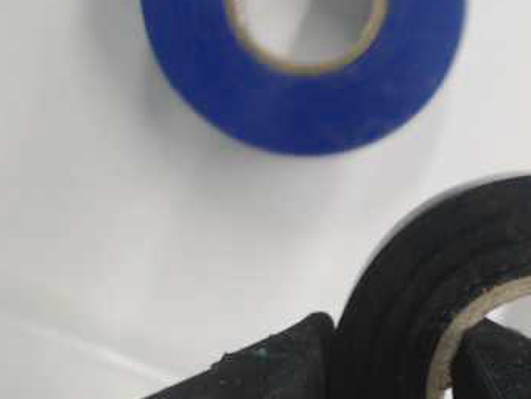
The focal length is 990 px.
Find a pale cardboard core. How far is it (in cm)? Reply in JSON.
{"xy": [305, 0], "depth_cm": 23.7}
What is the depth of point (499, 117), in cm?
25.1
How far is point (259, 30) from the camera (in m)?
0.24
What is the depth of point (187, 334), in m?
0.25
